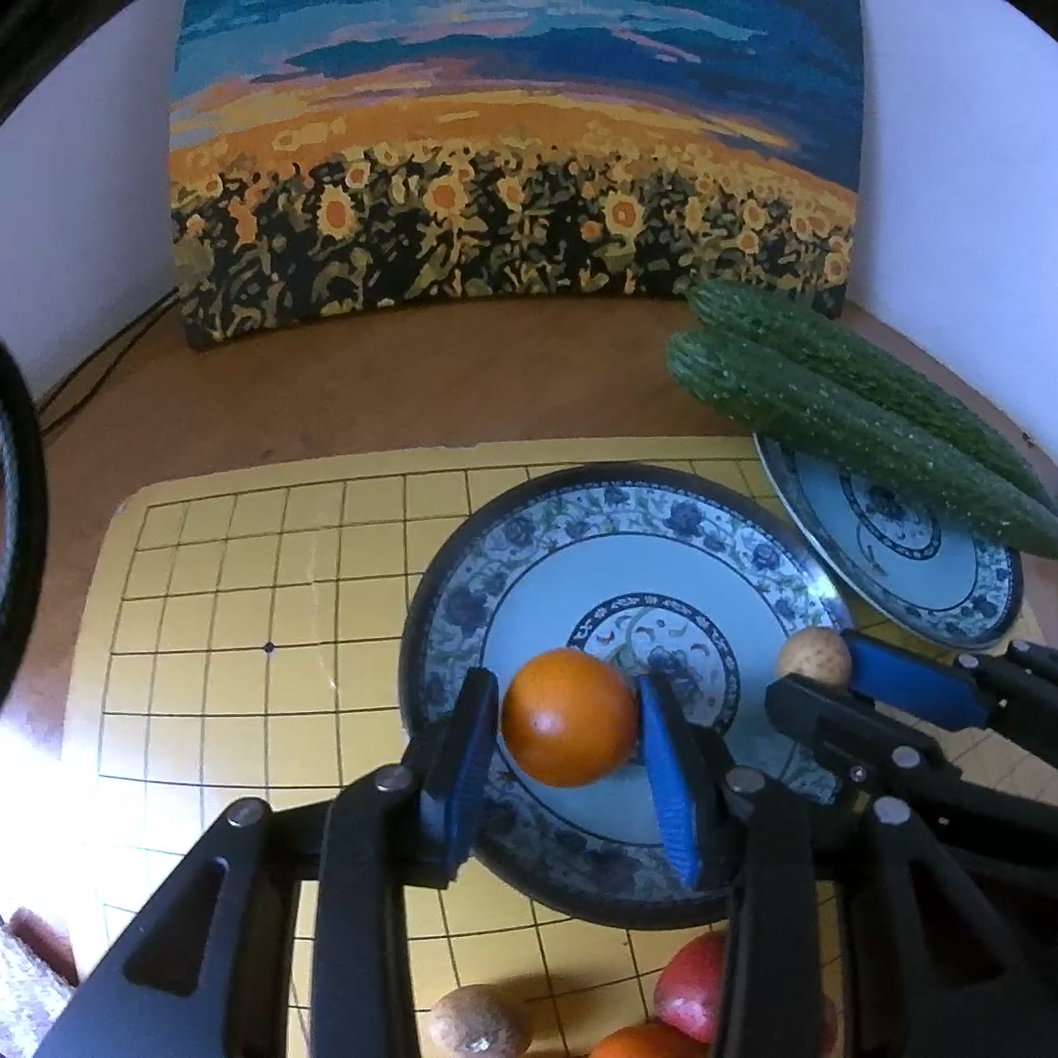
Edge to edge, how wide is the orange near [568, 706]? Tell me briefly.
I'd put it at 1.3 inches.
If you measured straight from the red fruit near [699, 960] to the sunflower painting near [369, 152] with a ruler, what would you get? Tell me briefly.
Close to 14.2 inches.
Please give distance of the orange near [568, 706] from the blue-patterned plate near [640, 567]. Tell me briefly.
They're about 2.8 inches apart.
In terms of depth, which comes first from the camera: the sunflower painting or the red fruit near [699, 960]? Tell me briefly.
The red fruit is the nearer one.
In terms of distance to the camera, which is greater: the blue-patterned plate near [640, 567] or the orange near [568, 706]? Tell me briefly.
That's the blue-patterned plate.
